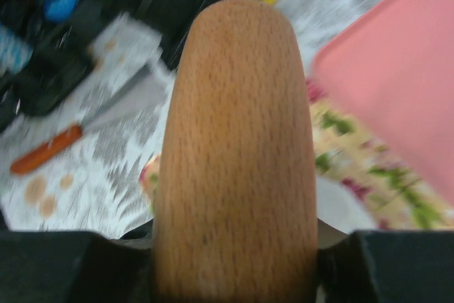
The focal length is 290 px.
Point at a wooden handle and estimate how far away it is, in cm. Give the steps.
Location: (36, 158)
Opposite edges: (13, 173), (81, 129)
Apparent size = sqrt((81 - 13)**2 + (173 - 129)**2) = 81 px
Real size ~ 11.2 cm
Depth = focal length * real size / apparent size = 290 * 11.2 / 81 = 40.1 cm
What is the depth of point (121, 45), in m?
0.446
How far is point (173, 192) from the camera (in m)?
0.056
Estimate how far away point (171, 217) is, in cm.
5.5
